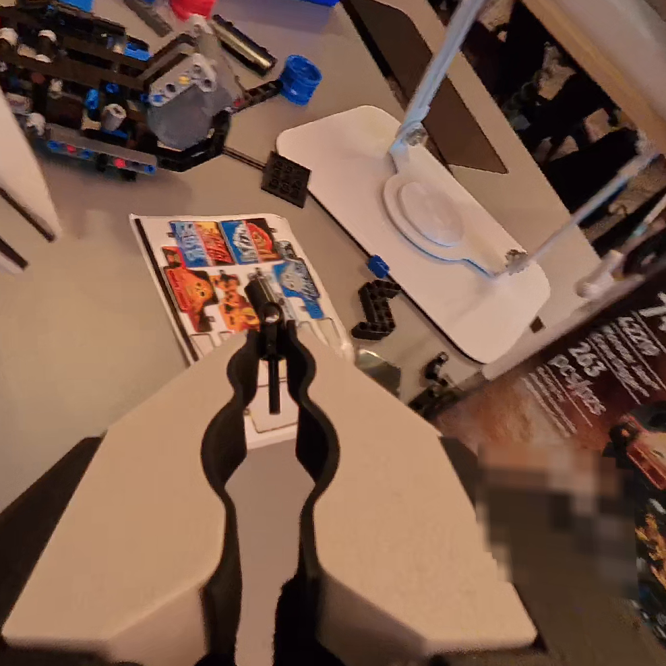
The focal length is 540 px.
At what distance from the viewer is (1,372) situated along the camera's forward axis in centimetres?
20.8

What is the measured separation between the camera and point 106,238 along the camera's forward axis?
27.5cm

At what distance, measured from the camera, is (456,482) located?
0.283 ft

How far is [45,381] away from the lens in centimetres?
21.5

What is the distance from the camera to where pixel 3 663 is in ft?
0.17

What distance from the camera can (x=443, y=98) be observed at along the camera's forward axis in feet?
1.98

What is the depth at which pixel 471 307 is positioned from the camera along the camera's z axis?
1.345 feet

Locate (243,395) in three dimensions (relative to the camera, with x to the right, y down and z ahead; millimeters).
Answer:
(-20, 15, 115)

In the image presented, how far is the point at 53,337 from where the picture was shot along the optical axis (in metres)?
0.23

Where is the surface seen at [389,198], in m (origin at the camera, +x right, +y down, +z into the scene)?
(0.037, -0.095, 0.424)

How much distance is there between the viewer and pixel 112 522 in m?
0.07
